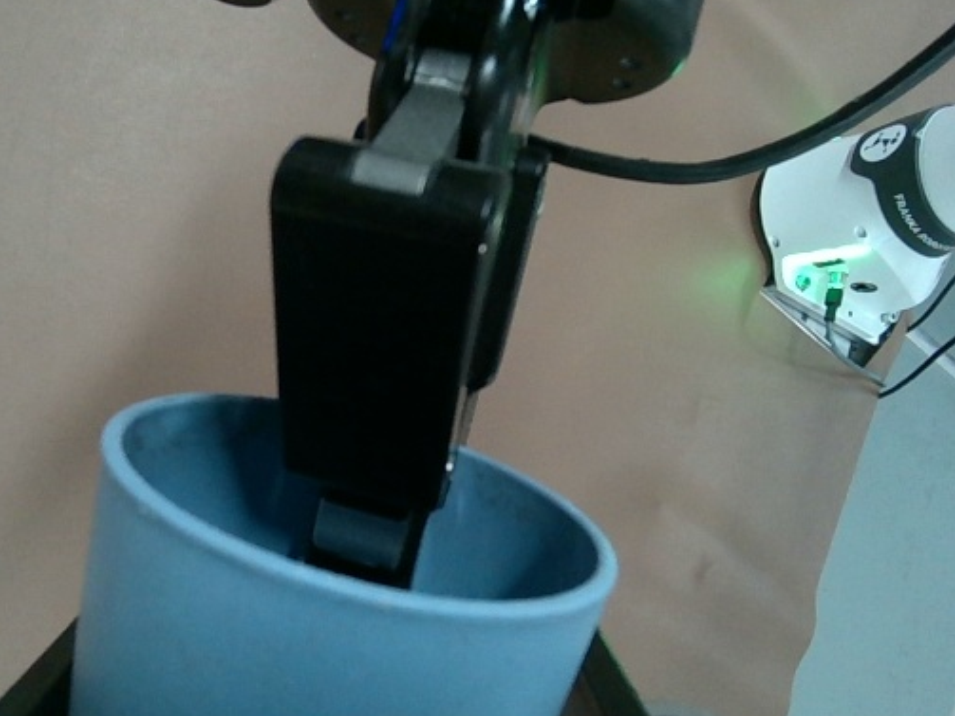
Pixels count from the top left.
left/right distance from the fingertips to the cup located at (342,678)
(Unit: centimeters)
The lateral move that lines the hand up with the cup located at (342,678) is 0.5 centimetres to the right.
